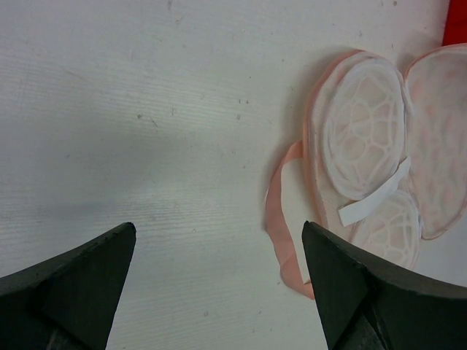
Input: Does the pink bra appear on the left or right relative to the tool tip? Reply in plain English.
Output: To grasp the pink bra, the jaws have to slide right.
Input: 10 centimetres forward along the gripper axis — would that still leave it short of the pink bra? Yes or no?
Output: yes
